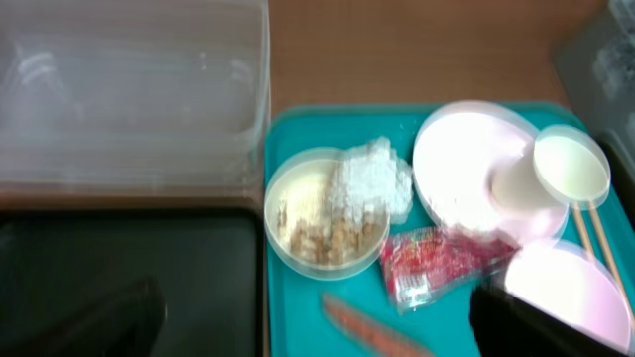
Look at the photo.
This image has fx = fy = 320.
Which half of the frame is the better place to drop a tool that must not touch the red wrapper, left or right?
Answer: left
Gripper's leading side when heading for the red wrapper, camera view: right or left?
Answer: right
